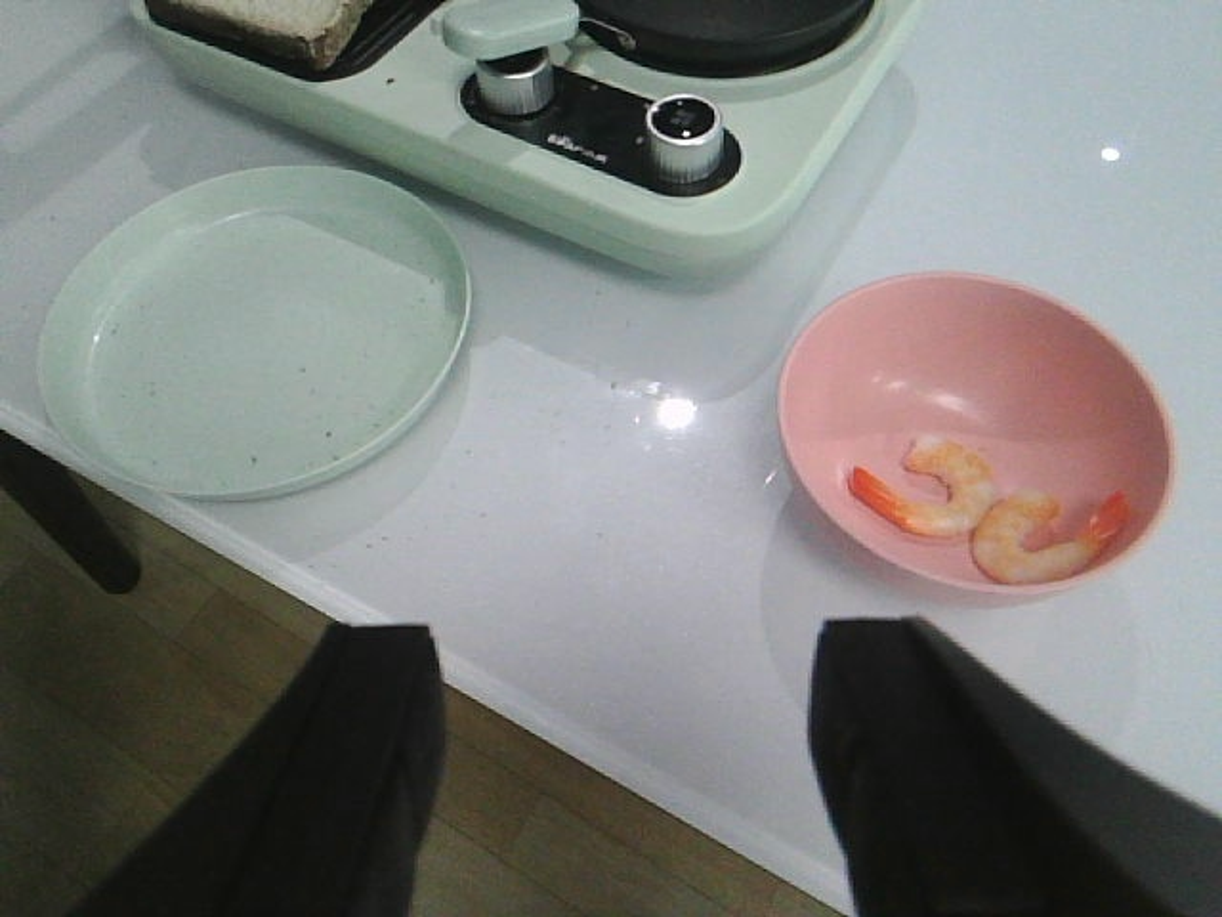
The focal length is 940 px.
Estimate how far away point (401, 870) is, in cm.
9.1
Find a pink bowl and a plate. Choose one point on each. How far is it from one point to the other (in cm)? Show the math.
Pink bowl: pixel (978, 362), depth ≈ 37.8 cm
Plate: pixel (264, 325), depth ≈ 43.2 cm
Gap in the image plane ≈ 30.6 cm
Depth gap = 43.2 - 37.8 = 5.4 cm
Total distance = sqrt(gap in the image plane^2 + depth gap^2) = sqrt(30.6^2 + 5.4^2) = 31.1 cm
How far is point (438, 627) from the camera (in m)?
0.36
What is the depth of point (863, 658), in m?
0.10
